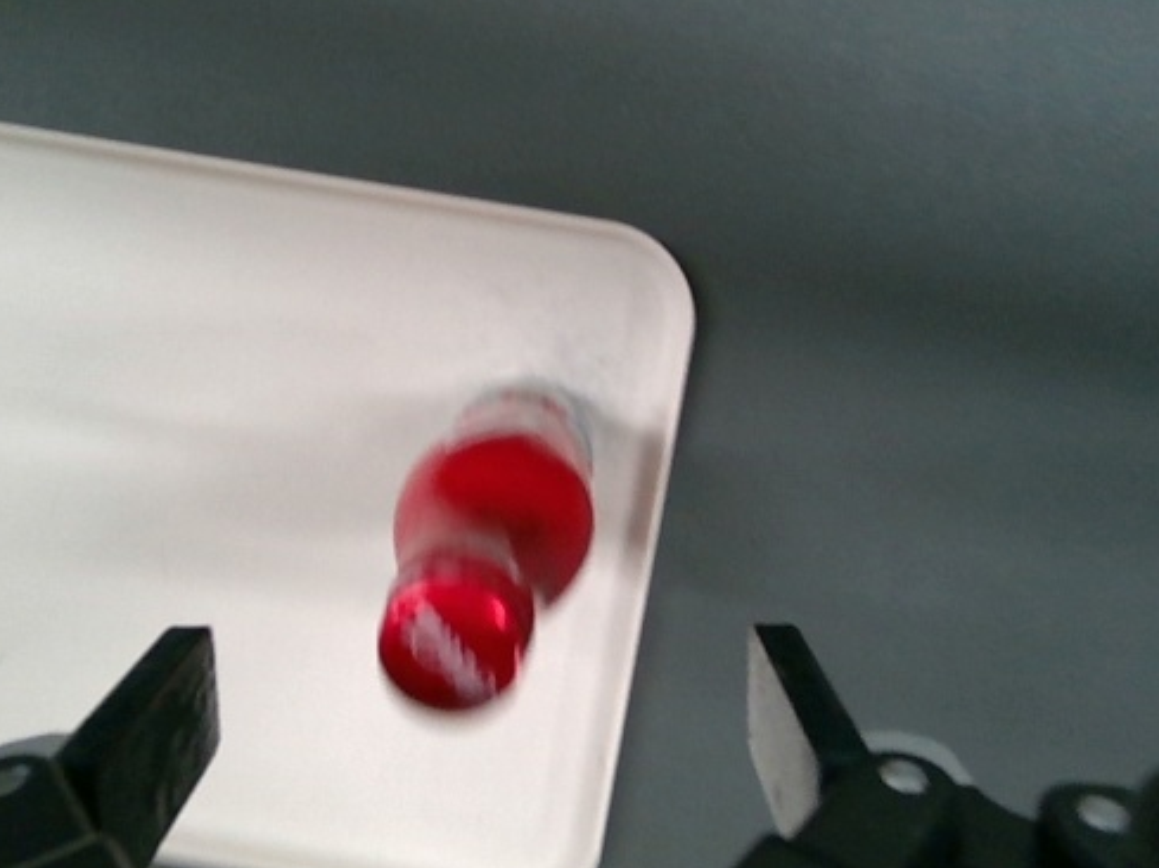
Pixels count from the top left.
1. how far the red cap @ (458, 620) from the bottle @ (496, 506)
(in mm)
52mm.
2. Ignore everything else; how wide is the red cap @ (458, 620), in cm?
2.6cm.
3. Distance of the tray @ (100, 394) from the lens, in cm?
34.9cm.
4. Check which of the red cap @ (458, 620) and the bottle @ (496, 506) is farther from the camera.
The bottle.
